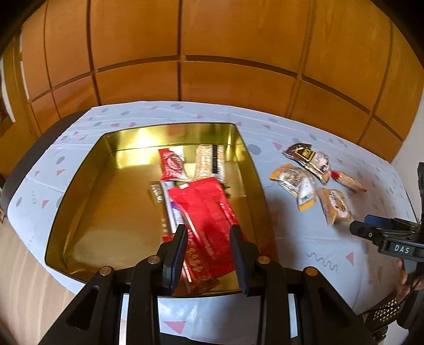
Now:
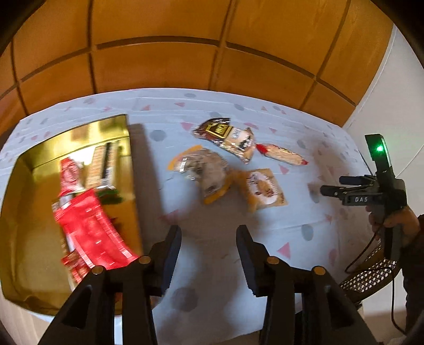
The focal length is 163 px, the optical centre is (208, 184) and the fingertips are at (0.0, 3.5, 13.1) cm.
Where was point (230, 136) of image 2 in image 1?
[313, 159]
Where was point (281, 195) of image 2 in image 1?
[349, 213]
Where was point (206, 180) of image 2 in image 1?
[302, 191]
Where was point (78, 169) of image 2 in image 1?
[181, 161]
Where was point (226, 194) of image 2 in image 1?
[314, 205]
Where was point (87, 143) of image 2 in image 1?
[187, 141]
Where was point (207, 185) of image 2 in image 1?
[303, 194]
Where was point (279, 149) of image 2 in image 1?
[347, 176]
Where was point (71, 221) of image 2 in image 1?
[190, 202]
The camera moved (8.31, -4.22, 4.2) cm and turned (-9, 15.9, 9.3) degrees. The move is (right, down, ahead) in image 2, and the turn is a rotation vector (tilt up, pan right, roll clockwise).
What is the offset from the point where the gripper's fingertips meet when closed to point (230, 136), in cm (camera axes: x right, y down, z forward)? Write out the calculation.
In image 1: (313, 159)
Lens distortion: too large to triangulate
Depth by eye ≈ 28.4 cm
Right of the camera ≈ 3.8 cm
Down from the camera ≈ -8.7 cm
Offset = (right, down, depth) - fingertips = (3.8, -8.7, 28.4) - (0.0, 3.5, 13.1) = (3.8, -12.2, 15.3) cm
Would the fingertips close on that exact spot? no
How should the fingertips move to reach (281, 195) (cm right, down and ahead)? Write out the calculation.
In image 1: (349, 213)
Lens distortion: large, but it has little effect on this depth
With the camera's turn undone = (349, 213) rotated by (9, -15.9, -9.3) degrees = (284, 169)
Disparity in y = 169 - 195 = -26 px
Pixels from centre = 169 - 184 = -15 px
Depth = (focal length · move down - pixels from centre · move ahead) / disparity = (163 · (-4.22) - (-15) · 4.2) / (-26) = (-687.86 - (-63)) / (-26) = -624.86 / (-26) = 24.0 cm
Right of the camera ≈ 11.5 cm
Down from the camera ≈ 1.8 cm
Offset = (right, down, depth) - fingertips = (11.5, 1.8, 24.0) - (0.0, 3.5, 13.1) = (11.5, -1.7, 10.9) cm
Would the fingertips close on that exact spot? no
